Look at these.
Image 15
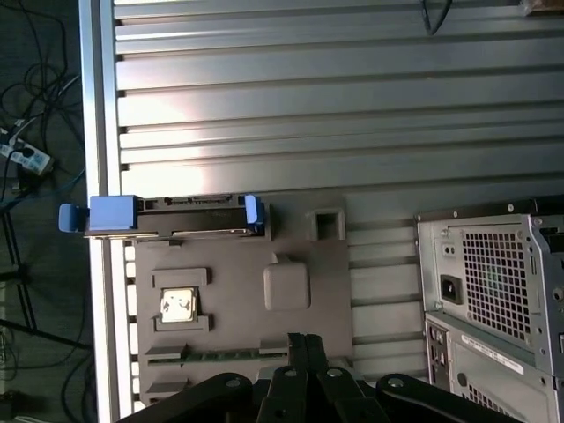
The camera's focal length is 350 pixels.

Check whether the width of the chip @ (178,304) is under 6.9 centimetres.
yes
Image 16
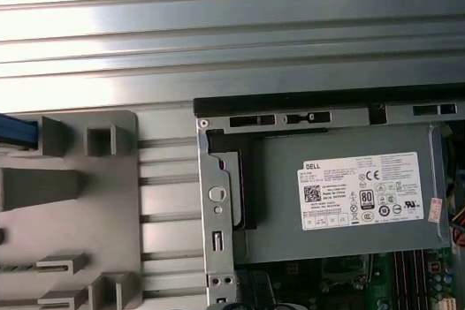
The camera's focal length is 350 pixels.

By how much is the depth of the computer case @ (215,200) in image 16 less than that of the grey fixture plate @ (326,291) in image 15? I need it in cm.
15.8 centimetres
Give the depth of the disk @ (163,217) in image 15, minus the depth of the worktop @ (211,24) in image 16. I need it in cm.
-16.9 centimetres
